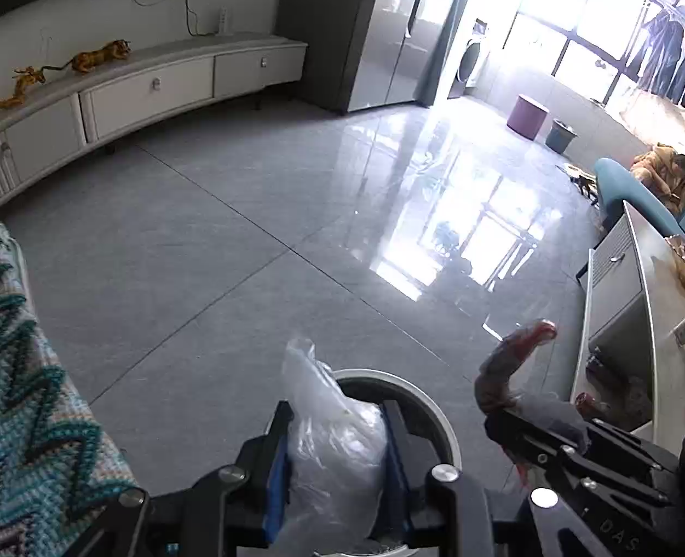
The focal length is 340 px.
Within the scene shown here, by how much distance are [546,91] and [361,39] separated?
101.67 inches

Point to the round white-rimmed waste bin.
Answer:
[442,436]

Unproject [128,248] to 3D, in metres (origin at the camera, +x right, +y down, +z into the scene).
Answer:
(-0.605, -0.104, 0.820)

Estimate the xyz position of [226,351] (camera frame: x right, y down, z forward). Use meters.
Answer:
(-0.250, 0.153, 0.684)

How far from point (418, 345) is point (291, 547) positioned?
0.76 m

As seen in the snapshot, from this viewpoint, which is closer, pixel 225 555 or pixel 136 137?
pixel 225 555

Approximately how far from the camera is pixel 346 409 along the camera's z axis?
99 millimetres

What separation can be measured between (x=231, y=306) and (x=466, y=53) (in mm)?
2985

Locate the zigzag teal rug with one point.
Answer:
[12,447]

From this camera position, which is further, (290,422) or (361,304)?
(361,304)

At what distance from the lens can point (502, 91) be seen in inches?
117.96

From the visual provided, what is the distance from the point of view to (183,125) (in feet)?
4.47

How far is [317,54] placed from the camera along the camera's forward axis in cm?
154.5

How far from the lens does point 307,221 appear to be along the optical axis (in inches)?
40.67

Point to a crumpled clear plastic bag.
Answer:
(333, 447)

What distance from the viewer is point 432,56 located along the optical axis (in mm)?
1953

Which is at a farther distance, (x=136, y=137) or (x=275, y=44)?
(x=275, y=44)

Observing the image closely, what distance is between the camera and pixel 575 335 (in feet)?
3.23

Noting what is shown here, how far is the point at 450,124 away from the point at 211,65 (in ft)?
5.36

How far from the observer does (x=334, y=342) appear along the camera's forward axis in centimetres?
76.0
